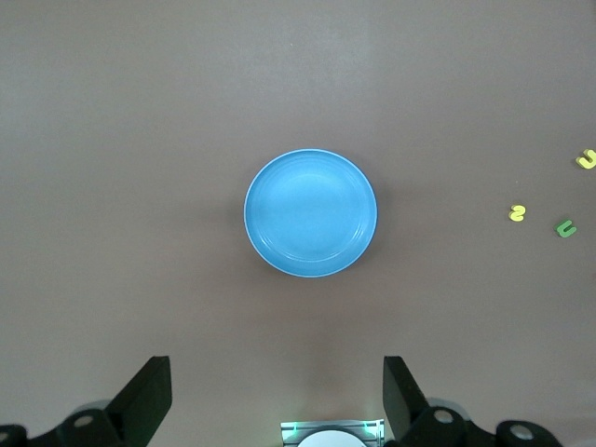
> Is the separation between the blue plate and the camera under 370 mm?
No
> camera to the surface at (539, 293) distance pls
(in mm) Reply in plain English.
About 588 mm.
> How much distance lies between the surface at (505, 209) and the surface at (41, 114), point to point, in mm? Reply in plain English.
They're about 711 mm apart.
